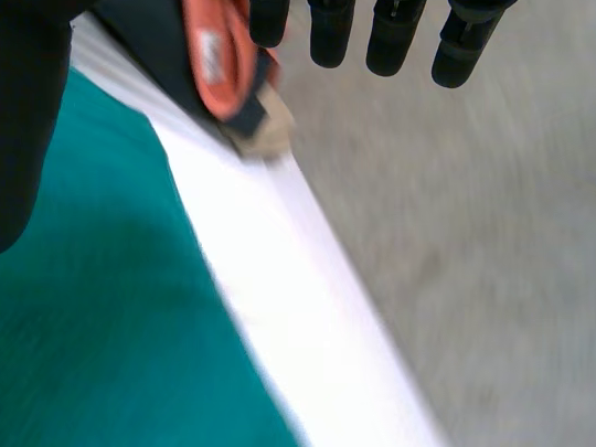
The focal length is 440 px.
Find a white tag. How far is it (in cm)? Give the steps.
Pixel: (210, 41)
Endpoints: (209, 30), (213, 83)
Span in the image = √((213 - 209)² + (83 - 30)²) = 53 px
Real span ≈ 5.4 cm
Depth = focal length × real span / span in the image = 440 × 5.4 / 53 = 44.8 cm
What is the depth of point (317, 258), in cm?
55.8
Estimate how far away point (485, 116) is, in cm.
62.3
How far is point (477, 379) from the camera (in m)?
0.561
